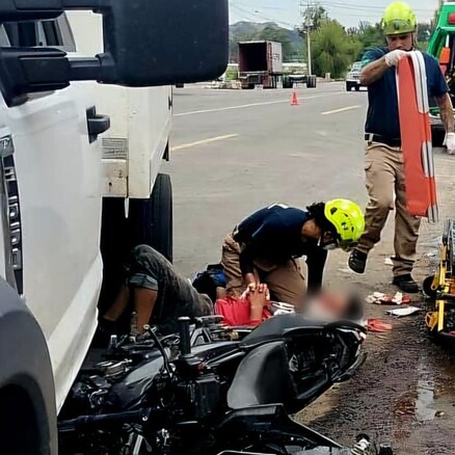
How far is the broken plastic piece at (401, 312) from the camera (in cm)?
639.1
